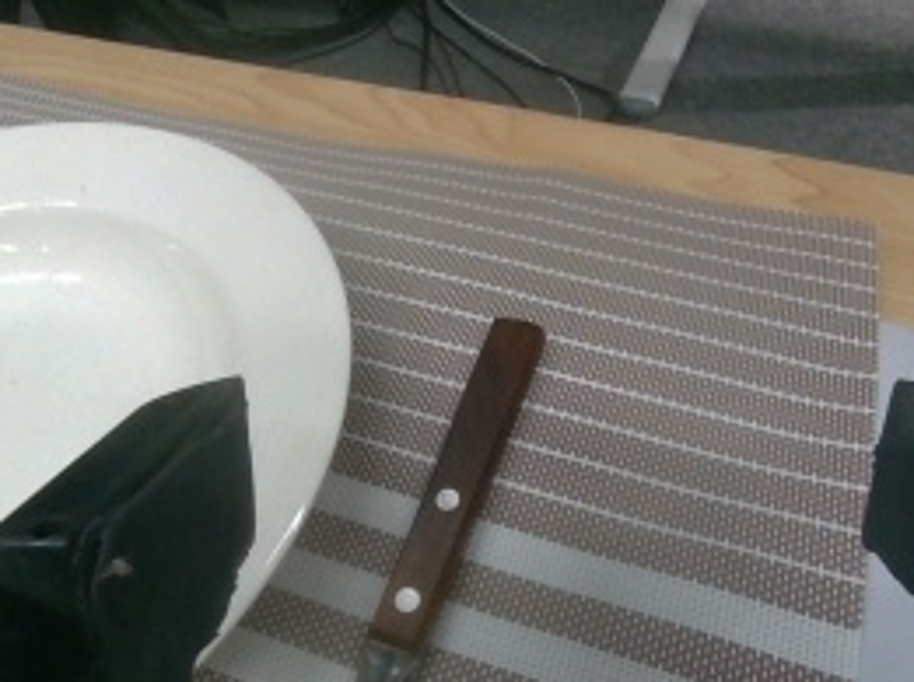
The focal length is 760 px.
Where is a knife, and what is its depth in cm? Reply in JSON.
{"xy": [495, 389], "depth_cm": 20.9}
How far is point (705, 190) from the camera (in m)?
0.289
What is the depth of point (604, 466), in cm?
20.3
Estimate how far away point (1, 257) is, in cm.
23.6
